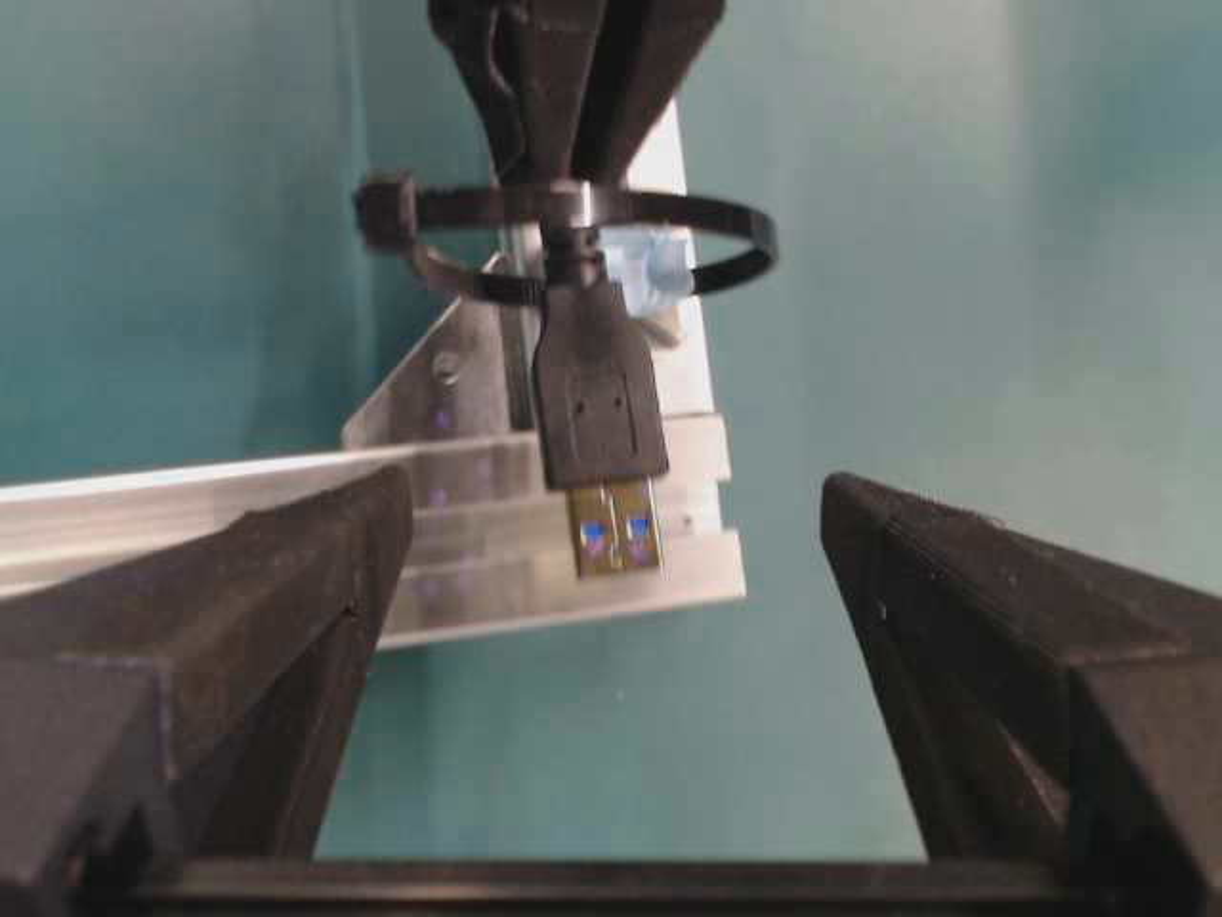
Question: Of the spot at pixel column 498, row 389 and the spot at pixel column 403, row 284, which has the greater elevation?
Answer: The spot at pixel column 498, row 389.

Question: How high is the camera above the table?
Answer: About 0.220 m.

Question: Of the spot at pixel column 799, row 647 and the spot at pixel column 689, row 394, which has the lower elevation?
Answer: The spot at pixel column 799, row 647.

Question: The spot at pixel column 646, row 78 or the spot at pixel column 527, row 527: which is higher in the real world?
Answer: The spot at pixel column 646, row 78.

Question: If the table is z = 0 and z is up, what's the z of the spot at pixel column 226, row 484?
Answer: About 0.030 m.

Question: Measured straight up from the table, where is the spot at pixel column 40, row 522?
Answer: About 0.031 m.

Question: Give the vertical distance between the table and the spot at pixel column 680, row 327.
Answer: About 0.035 m.

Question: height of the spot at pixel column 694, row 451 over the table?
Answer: About 0.031 m.

